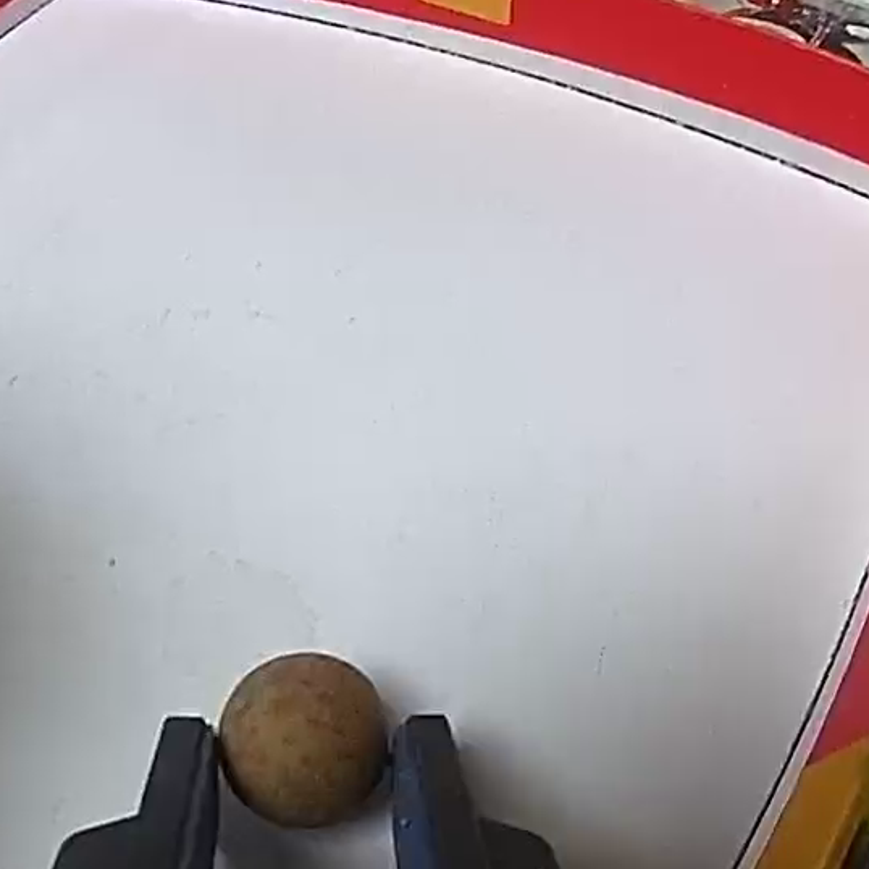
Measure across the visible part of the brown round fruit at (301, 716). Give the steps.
Physical size ≈ 2.1 cm
Endpoints: (295, 655), (312, 826)
Apparent size = √((312 − 295)² + (826 − 655)²) = 172 px
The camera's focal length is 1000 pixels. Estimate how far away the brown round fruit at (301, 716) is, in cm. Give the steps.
Distance = focal length × physical size ÷ apparent size = 1000 × 2.1 ÷ 172 = 12.2 cm
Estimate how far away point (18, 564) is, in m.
0.16
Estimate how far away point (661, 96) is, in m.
0.19
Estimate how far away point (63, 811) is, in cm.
13.4
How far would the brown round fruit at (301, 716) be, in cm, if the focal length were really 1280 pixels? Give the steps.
Distance = focal length × physical size ÷ apparent size = 1280 × 2.1 ÷ 172 = 15.6 cm
